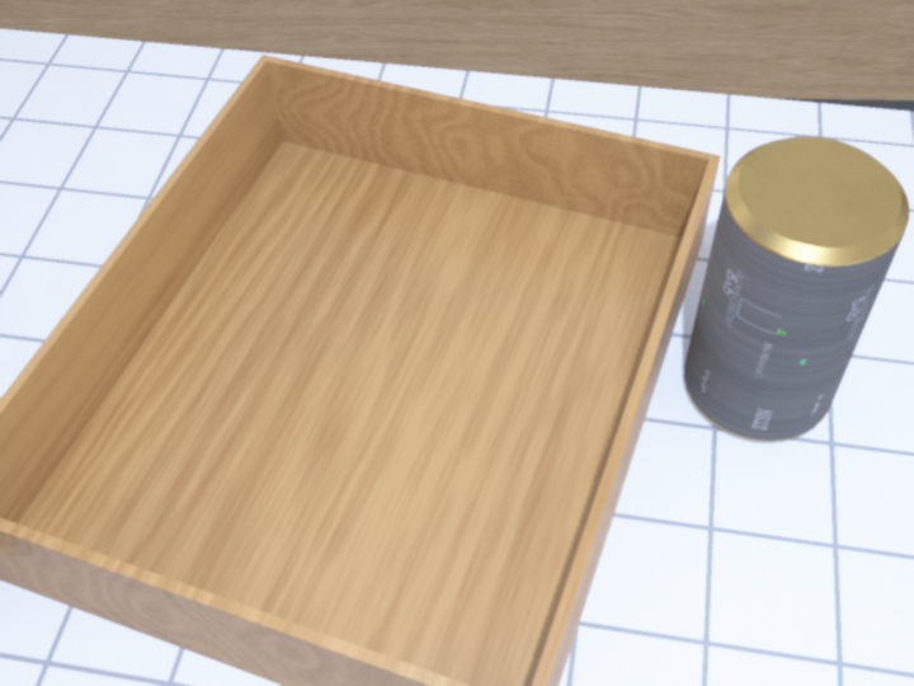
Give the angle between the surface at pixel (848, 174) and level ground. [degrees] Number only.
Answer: 0
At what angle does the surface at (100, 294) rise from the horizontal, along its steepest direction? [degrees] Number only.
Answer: 89
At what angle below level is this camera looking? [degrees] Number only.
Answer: 52
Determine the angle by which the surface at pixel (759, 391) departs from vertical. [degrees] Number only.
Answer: 0
